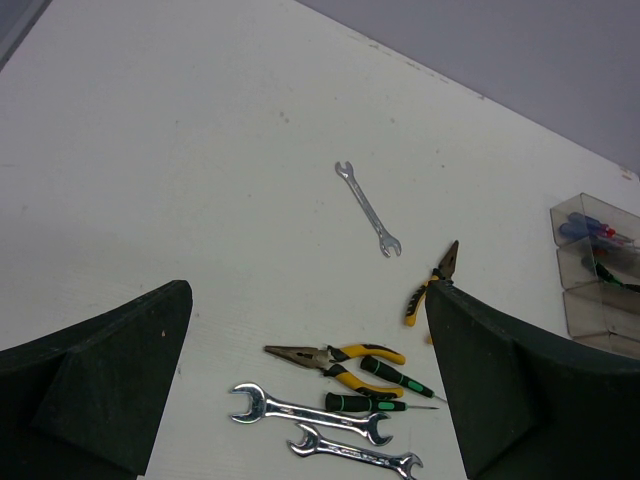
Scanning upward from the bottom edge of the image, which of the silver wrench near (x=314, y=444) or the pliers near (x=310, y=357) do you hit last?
the pliers
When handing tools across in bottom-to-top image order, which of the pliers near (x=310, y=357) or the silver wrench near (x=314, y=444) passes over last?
the pliers
